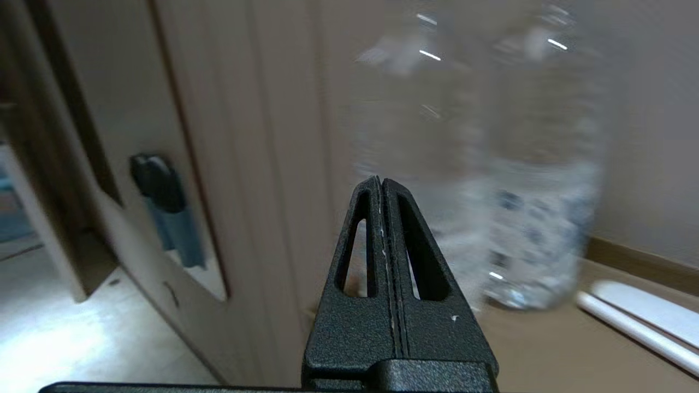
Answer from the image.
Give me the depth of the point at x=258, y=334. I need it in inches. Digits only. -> 35.1
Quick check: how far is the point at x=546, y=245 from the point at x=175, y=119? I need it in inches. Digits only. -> 29.7
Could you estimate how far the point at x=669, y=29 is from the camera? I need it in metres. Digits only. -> 0.210
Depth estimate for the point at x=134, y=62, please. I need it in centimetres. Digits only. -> 76.7
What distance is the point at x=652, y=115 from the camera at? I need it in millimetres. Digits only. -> 228
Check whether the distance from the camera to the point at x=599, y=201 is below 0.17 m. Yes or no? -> No.
